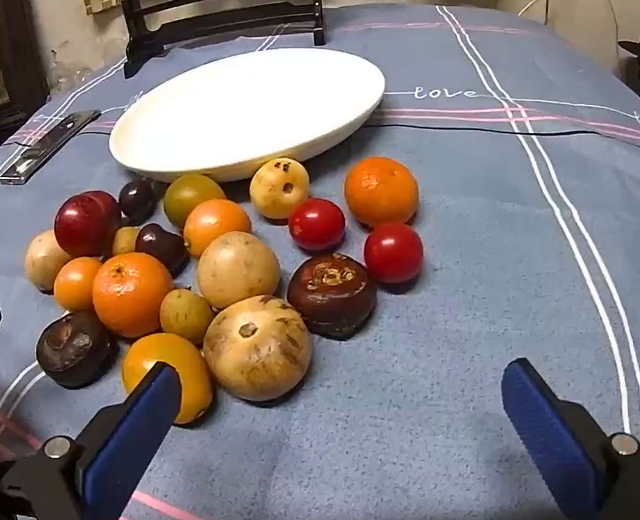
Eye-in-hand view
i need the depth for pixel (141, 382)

around 9.3 centimetres

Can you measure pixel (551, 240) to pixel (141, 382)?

around 22.2 centimetres

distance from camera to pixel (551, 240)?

around 20.3 centimetres

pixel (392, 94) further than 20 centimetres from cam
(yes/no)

yes

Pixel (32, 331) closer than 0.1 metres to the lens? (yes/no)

no

